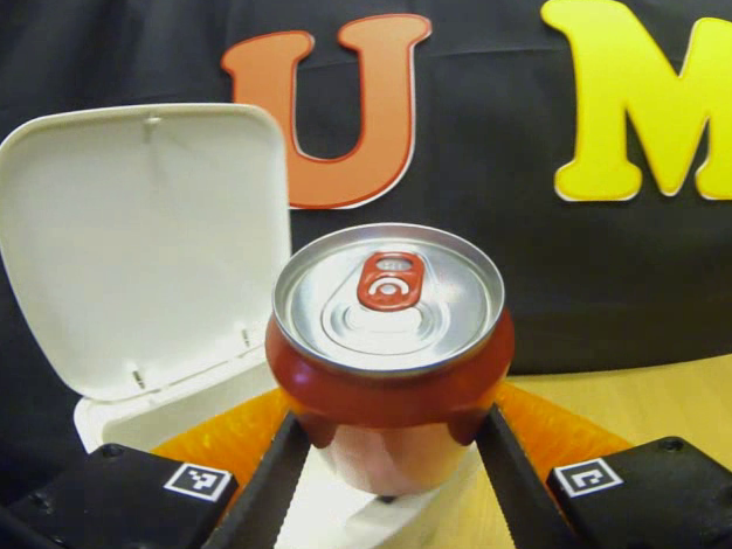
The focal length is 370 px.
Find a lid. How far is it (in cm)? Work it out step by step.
Position in the image: (388, 296)
Endpoints: (274, 299), (503, 299)
Apparent span = 503 − 274 = 229 px
True span ≈ 5.9 cm
Depth = focal length × true span ÷ apparent span = 370 × 5.9 ÷ 229 = 9.5 cm
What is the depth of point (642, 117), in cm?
36.3
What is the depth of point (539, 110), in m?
0.401
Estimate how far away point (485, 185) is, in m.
0.441
